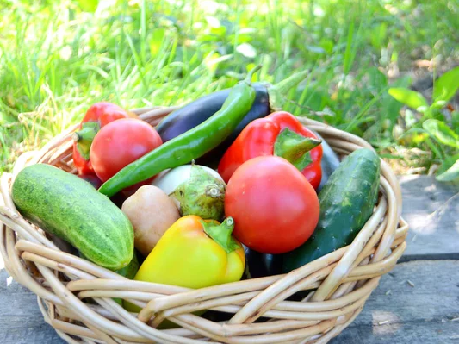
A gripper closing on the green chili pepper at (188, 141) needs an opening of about 1.0 inches.
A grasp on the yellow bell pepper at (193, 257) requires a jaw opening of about 2.8 inches.
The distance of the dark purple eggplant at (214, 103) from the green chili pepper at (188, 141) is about 3.0 inches.
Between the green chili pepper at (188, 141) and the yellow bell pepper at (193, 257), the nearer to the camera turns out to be the yellow bell pepper.
